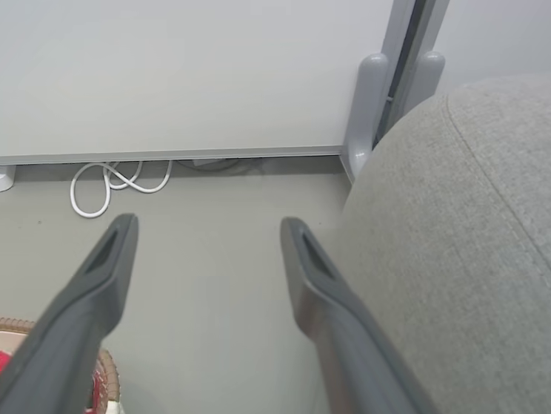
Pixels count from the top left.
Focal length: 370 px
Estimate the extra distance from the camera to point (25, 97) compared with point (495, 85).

Approx. 237 mm

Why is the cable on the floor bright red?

The cable on the floor is actually white.

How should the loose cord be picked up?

Pinch it gently, without yanking.

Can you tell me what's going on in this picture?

A gripper's two dark grey fingers reach out over a plain grey floor, with a white panel ahead, a loose white cable by its bottom edge, a rounded grey fabric object on the right and part of a container with a braided-looking rim at the lower left.

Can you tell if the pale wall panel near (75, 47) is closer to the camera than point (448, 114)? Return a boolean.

False

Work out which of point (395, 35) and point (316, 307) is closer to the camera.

Point (316, 307)

